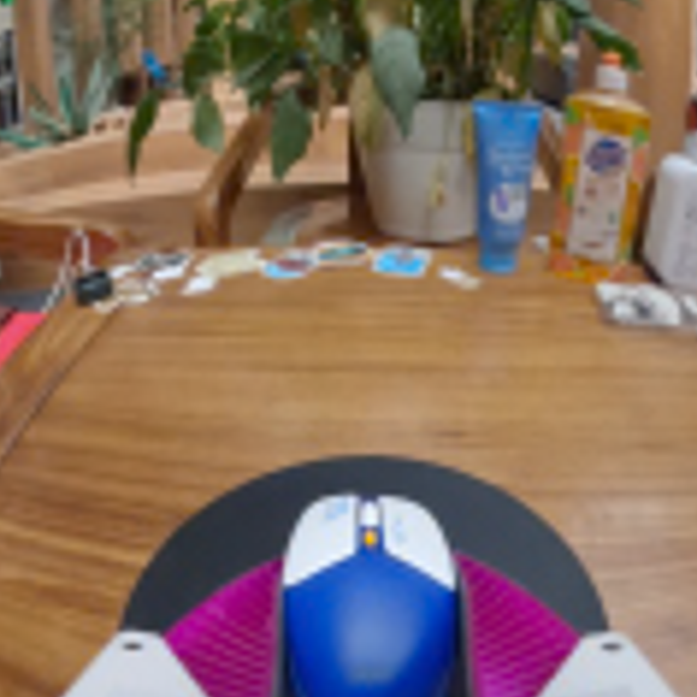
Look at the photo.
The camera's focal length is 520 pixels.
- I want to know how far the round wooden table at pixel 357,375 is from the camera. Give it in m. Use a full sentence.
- The range from the camera to the round wooden table at pixel 357,375 is 0.349 metres.
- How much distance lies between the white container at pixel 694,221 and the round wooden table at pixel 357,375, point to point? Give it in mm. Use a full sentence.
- The 3D distance between the white container at pixel 694,221 and the round wooden table at pixel 357,375 comes to 352 millimetres.
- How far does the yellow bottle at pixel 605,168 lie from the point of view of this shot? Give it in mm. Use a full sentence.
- The depth of the yellow bottle at pixel 605,168 is 388 millimetres.
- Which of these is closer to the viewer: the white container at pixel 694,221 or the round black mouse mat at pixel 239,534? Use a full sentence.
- The nearer to the camera, of the white container at pixel 694,221 and the round black mouse mat at pixel 239,534, is the round black mouse mat.
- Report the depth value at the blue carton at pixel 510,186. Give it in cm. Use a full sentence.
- The blue carton at pixel 510,186 is at a depth of 42.4 centimetres.
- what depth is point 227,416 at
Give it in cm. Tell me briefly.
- The camera sees point 227,416 at a depth of 31.7 centimetres.
